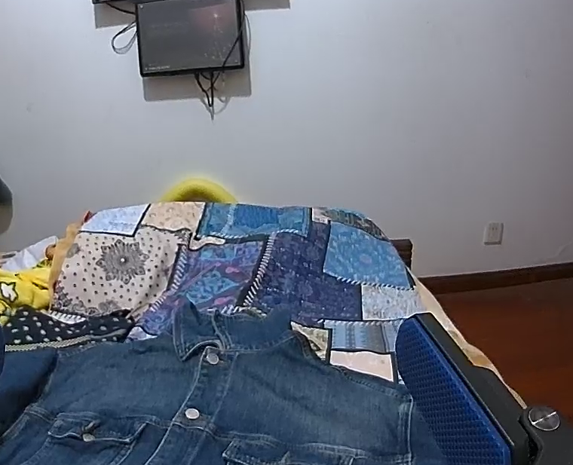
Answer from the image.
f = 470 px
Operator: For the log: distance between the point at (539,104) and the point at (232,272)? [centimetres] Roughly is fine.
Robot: approximately 156 cm
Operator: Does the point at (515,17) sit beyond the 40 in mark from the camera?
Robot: yes
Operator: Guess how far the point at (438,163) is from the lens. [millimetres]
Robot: approximately 1789 mm
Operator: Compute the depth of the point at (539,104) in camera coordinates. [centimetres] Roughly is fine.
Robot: approximately 171 cm
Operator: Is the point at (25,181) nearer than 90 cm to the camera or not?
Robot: no
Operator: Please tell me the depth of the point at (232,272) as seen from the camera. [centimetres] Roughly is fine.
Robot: approximately 88 cm
